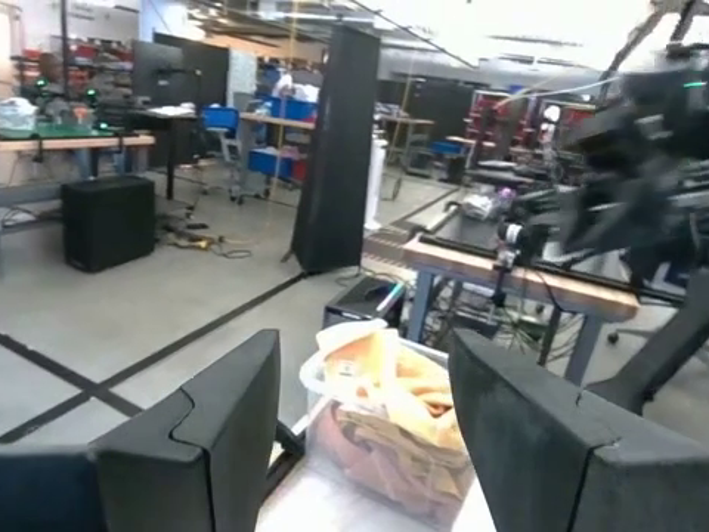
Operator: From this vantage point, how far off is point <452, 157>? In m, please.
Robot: 5.645
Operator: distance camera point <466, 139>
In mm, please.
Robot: 5563
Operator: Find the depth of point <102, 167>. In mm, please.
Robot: 3685
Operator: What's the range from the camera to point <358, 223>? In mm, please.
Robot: 3688
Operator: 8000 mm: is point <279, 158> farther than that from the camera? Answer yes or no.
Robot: no
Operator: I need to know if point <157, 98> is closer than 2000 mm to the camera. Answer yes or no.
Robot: no
